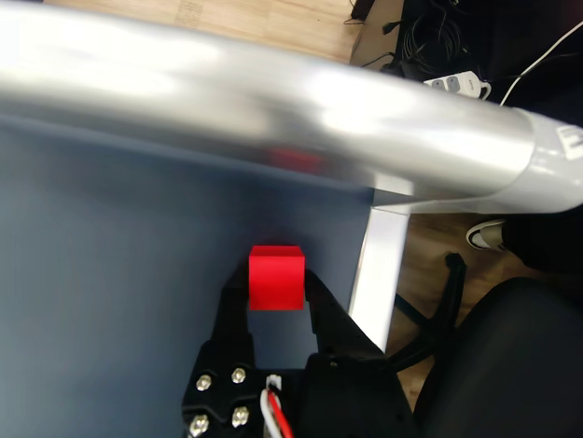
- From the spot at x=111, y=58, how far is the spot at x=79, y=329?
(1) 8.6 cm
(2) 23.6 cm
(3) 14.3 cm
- (3)
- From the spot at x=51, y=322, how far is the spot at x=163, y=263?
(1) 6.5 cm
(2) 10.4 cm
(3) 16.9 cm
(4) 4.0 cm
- (1)
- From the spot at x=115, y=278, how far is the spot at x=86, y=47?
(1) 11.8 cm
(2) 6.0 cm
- (1)
